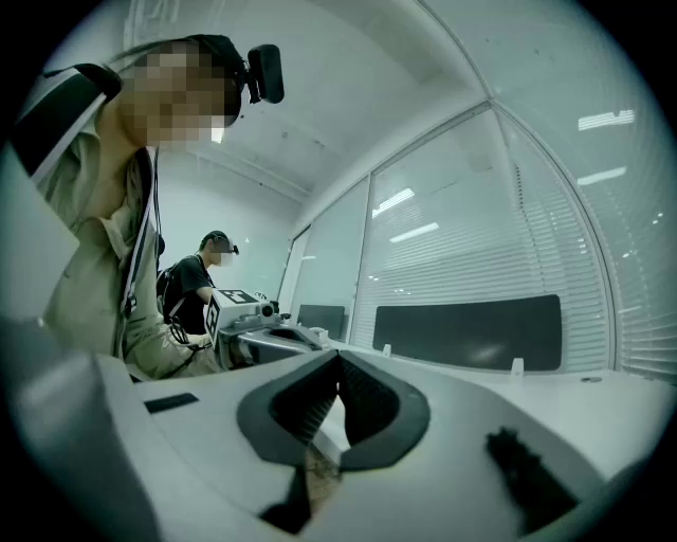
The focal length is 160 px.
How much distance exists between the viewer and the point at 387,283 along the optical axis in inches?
37.37

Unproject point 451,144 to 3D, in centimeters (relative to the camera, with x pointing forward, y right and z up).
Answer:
(80.0, 77.0, 86.7)

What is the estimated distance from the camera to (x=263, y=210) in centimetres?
321.4

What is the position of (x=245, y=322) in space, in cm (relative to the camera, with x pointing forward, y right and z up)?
(18.9, -12.5, -7.0)

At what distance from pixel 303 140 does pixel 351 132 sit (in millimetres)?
918

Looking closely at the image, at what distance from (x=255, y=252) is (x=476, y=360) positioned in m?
3.470

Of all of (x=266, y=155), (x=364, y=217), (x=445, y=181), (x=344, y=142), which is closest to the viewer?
(x=445, y=181)

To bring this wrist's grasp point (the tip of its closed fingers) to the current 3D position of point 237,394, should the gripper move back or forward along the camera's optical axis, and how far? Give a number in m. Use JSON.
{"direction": "back", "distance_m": 0.060}

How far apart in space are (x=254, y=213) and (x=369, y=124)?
2759 millimetres

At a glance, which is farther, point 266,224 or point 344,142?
point 266,224

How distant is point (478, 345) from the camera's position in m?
0.450

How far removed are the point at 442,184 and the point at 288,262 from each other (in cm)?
296.6

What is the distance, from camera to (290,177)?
3.206 m

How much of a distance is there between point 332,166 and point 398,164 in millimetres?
1928

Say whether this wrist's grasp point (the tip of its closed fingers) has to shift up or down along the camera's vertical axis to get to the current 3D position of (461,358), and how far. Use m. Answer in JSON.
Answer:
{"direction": "down", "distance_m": 0.290}

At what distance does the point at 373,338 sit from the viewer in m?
0.871

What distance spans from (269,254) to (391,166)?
276.1 cm

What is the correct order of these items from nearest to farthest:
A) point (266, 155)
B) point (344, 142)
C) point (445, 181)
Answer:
point (445, 181) < point (344, 142) < point (266, 155)

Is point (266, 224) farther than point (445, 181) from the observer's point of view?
Yes

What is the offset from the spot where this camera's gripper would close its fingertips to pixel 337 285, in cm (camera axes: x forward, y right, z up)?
(130.8, -0.9, -8.6)

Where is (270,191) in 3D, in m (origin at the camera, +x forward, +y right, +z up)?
(3.334, -1.618, 1.835)

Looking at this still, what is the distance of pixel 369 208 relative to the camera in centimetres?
136.0

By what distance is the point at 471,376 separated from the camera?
0.388 meters

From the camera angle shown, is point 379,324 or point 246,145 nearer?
point 379,324

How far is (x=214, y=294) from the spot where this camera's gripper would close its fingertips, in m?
0.198

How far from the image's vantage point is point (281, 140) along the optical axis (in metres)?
2.388

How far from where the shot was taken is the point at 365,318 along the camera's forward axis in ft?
3.283
